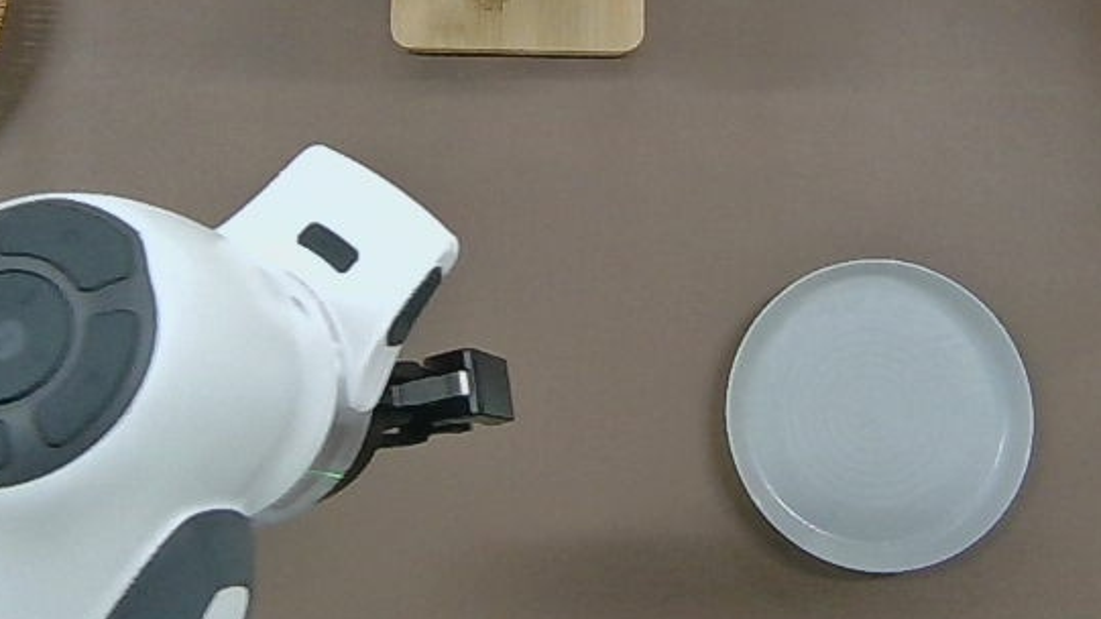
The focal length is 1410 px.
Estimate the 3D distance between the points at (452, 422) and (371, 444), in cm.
8.0
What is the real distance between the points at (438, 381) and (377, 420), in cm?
4.1
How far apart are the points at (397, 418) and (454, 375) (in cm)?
2.8
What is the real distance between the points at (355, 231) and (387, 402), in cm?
9.0
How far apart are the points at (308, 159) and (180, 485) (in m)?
0.158
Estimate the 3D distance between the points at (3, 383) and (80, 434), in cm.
2.1
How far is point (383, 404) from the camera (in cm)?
52.9
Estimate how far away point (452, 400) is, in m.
0.554
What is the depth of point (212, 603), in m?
0.364
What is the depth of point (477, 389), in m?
0.558
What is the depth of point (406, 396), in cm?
55.8
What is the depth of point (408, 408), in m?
0.555
